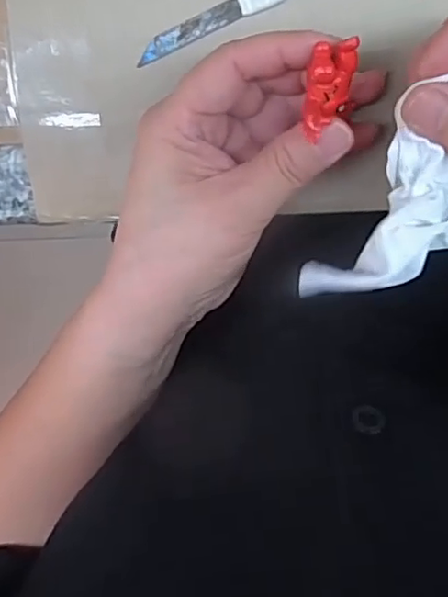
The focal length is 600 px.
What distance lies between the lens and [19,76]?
0.260 meters

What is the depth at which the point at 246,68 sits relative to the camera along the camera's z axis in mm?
207

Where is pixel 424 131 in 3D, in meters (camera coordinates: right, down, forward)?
(0.068, -0.057, 0.191)

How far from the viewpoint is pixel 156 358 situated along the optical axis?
26.6cm

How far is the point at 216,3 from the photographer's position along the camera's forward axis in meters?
0.240

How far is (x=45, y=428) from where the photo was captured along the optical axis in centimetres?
27.5

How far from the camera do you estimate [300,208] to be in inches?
10.48

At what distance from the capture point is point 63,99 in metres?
0.261

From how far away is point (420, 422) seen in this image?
20.7 cm

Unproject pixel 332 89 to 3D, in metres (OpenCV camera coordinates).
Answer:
(0.039, -0.076, 0.204)

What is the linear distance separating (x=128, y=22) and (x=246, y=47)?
0.242 feet

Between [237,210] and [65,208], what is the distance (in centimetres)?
10.8

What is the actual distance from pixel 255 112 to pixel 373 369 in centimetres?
11.0

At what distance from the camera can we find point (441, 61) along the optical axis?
18.3 cm

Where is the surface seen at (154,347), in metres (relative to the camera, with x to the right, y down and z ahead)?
(-0.028, 0.018, 0.256)
